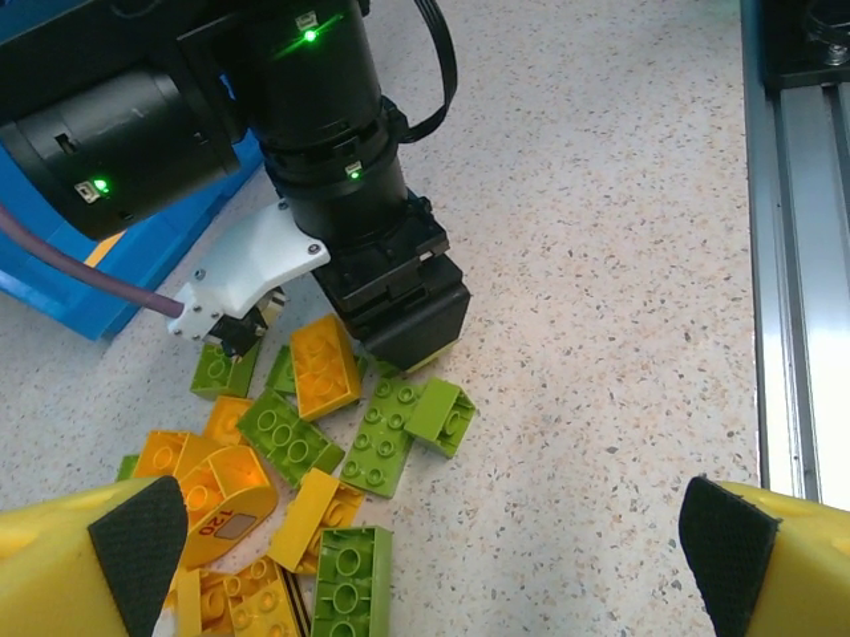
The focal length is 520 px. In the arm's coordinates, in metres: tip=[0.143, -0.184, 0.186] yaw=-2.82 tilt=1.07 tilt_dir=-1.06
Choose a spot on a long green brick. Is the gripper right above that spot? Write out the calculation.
Long green brick: pixel (373, 467)
Where the gripper would land: (559, 591)
Gap right in the picture: about -0.090 m
Gap up in the picture: about 0.060 m
Picture right, in the arm's axes = (cos(yaw), sin(yaw)) = (cos(-2.82), sin(-2.82)) = (-0.949, -0.316)
Picture up, in the arm's axes = (-sin(yaw), cos(yaw)) = (0.316, -0.949)
Move = gap right * picture right + gap up * picture up = -0.090 * (-0.949, -0.316) + 0.060 * (0.316, -0.949) = (0.104, -0.028) m
Target = tip + move = (0.143, -0.184) + (0.104, -0.028) = (0.247, -0.212) m
Length of the move = sqrt(0.104^2 + (-0.028)^2) = 0.108 m
Lined up (within 0.02 m)? 0.108 >= 0.02, so no
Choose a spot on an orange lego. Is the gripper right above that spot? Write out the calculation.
Orange lego: pixel (323, 357)
Where the gripper would land: (559, 591)
Gap right in the picture: about -0.115 m
Gap up in the picture: about 0.122 m
Picture right, in the arm's axes = (cos(yaw), sin(yaw)) = (cos(-2.82), sin(-2.82)) = (-0.949, -0.316)
Picture up, in the arm's axes = (-sin(yaw), cos(yaw)) = (0.316, -0.949)
Move = gap right * picture right + gap up * picture up = -0.115 * (-0.949, -0.316) + 0.122 * (0.316, -0.949) = (0.148, -0.079) m
Target = tip + move = (0.143, -0.184) + (0.148, -0.079) = (0.291, -0.263) m
Length of the move = sqrt(0.148^2 + (-0.079)^2) = 0.168 m
Lined up (within 0.02 m)? 0.168 >= 0.02, so no
